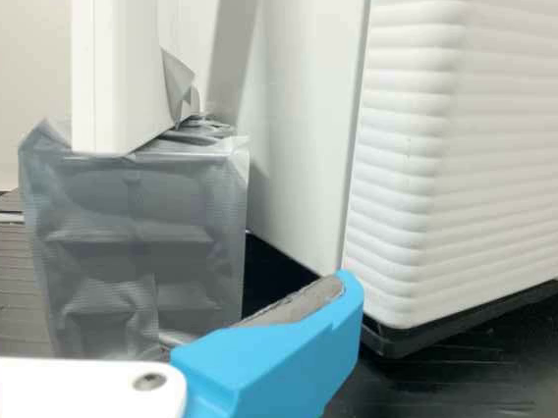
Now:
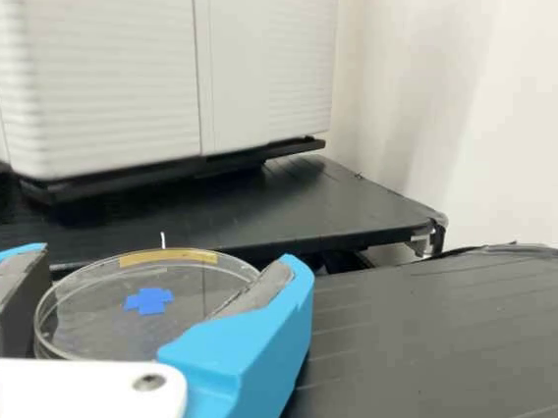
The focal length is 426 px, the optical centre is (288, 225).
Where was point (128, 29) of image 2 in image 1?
[544, 120]
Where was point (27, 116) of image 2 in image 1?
[400, 249]
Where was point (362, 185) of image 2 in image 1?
out of view
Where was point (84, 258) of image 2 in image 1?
out of view
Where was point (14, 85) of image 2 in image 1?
[393, 206]
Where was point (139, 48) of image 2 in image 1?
[548, 145]
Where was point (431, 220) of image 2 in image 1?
out of view
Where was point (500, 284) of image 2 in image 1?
out of view
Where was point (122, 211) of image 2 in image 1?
[447, 352]
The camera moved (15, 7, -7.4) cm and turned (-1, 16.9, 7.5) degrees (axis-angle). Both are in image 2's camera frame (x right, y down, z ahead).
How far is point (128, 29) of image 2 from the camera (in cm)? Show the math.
Match in image 1: (544, 120)
Lens distortion: small
With the camera's turn undone = (544, 120) rotated by (1, -16.9, -7.5) degrees = (382, 103)
Parallax in x = 382 − 128 = 254 px
Pixels from centre = 382 − 288 = 94 px
Depth = (focal length × move right − pixels from centre × move ahead) ÷ parallax = (426 × 15 − 94 × (-7.4)) ÷ 254 = (6390 − (-695.6)) ÷ 254 = 7085.6 ÷ 254 = 27.9 cm
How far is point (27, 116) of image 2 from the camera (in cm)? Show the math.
Match in image 1: (400, 249)
Lens distortion: small
With the camera's turn undone = (400, 249) rotated by (1, -16.9, -7.5) degrees = (274, 235)
Parallax in x = 274 − 27 = 247 px
Pixels from centre = 274 − 288 = -14 px
Depth = (focal length × move right − pixels from centre × move ahead) ÷ parallax = (426 × 15 − (-14) × (-7.4)) ÷ 247 = (6390 − 103.6) ÷ 247 = 6286.4 ÷ 247 = 25.5 cm
